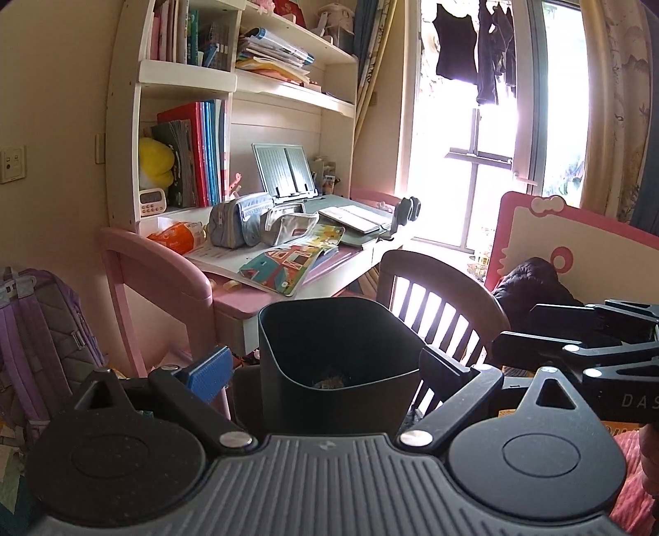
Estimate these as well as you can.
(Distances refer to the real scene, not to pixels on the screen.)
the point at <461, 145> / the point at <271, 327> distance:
2.816 m
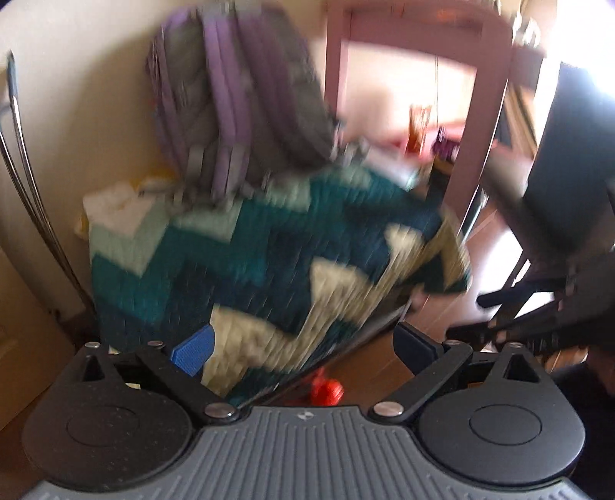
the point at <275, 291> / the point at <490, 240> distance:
1.113 m
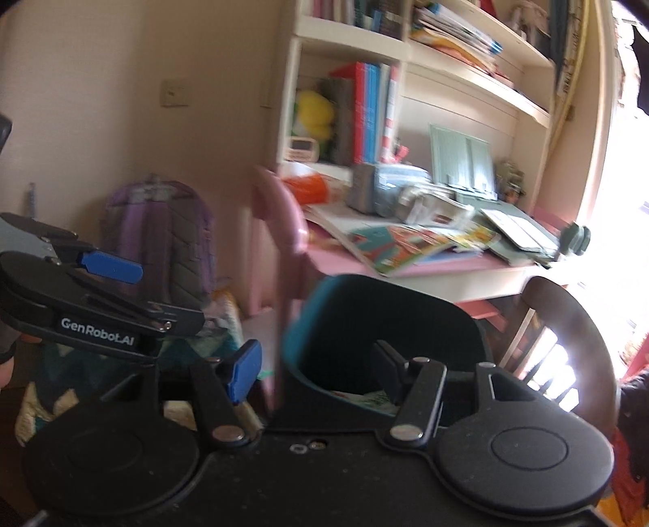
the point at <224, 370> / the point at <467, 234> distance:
0.659 m
